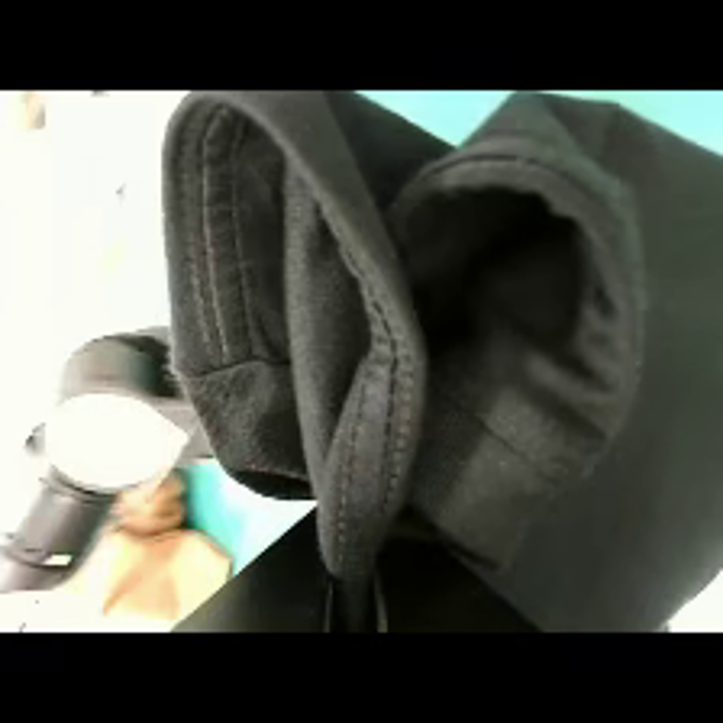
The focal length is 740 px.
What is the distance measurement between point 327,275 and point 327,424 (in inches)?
1.43

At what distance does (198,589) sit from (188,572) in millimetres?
20

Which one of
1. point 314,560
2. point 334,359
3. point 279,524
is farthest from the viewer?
point 279,524

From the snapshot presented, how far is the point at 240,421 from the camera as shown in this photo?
21.7 centimetres

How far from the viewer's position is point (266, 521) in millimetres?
652

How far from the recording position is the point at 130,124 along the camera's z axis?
2.297ft

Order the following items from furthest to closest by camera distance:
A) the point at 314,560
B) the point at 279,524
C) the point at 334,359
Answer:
the point at 279,524, the point at 334,359, the point at 314,560

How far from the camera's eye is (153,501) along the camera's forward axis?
0.716m

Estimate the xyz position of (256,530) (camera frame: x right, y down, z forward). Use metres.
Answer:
(-0.051, 0.116, 0.662)

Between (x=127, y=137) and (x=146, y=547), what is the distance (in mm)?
395

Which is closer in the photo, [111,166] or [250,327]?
[250,327]

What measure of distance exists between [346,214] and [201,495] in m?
0.585

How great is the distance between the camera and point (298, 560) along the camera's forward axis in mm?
129

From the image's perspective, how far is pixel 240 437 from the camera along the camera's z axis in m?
0.216

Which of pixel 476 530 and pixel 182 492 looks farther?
pixel 182 492

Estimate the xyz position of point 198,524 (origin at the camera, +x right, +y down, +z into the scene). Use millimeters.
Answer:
(-113, 120, 721)

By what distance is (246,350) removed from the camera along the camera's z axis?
21.9 centimetres

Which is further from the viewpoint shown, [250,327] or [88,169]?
[88,169]

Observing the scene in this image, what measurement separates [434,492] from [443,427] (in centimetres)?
1.6

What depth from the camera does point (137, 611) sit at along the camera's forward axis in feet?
2.367

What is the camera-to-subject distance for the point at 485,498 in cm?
18.4

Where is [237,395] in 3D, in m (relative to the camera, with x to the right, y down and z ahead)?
(-0.023, -0.002, 0.219)
